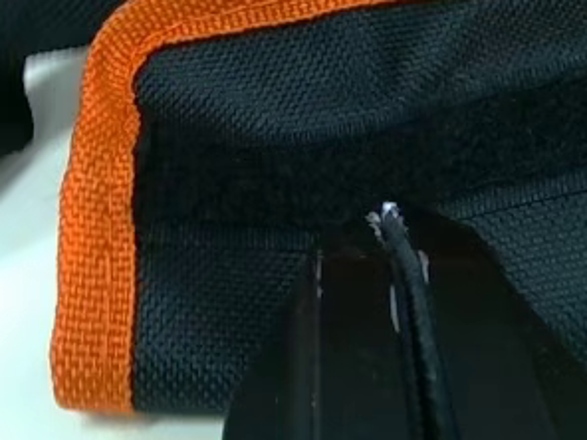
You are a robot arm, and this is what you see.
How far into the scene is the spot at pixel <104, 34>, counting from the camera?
114 millimetres.

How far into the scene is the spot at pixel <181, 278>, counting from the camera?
103 millimetres.

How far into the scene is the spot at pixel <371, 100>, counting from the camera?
108 millimetres.

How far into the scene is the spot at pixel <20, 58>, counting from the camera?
127 millimetres.

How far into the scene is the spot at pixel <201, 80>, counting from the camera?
110 millimetres.

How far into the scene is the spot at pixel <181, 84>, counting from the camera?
110 millimetres.

